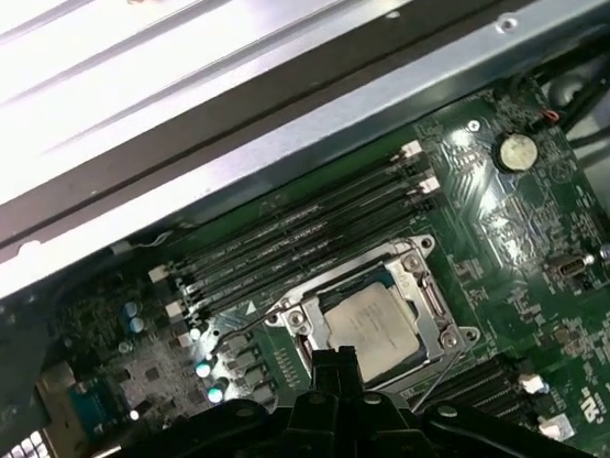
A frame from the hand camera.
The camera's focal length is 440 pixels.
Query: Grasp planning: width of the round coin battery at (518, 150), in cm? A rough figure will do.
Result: 2 centimetres
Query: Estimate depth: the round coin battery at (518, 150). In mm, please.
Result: 235 millimetres
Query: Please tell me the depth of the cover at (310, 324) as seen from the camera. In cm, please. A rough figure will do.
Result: 23 centimetres
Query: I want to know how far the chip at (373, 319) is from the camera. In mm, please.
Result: 231 millimetres
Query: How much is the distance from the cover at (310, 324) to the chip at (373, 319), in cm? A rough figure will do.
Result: 3 centimetres
